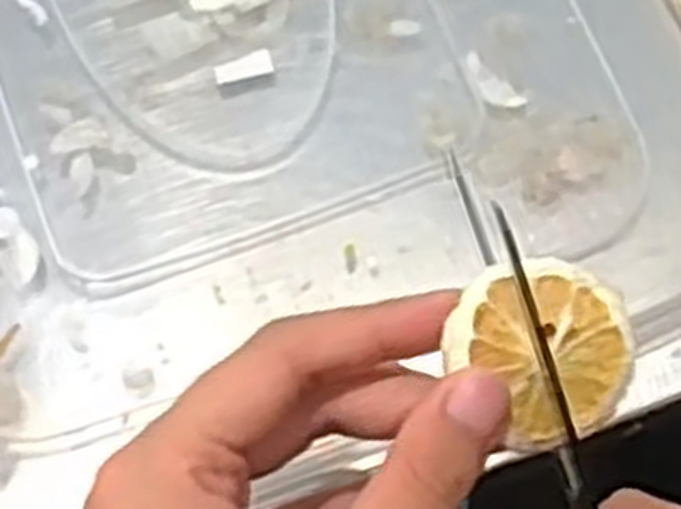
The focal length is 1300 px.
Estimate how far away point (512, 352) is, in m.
0.281
